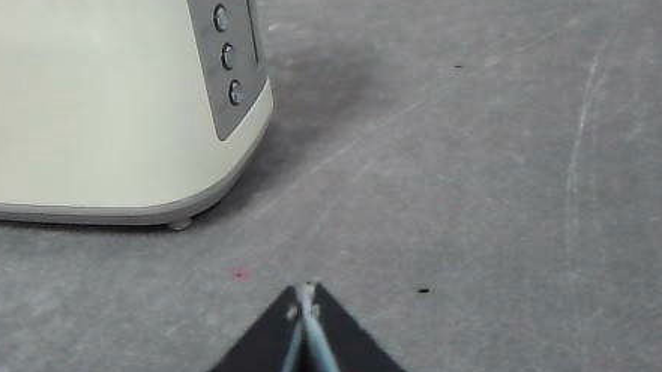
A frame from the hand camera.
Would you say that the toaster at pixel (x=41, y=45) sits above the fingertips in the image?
Yes.
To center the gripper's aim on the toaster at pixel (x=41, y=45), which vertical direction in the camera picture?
Up.
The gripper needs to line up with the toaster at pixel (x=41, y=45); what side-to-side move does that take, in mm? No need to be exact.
119 millimeters to the left.
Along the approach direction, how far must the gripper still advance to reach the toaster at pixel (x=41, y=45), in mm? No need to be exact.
202 millimeters.
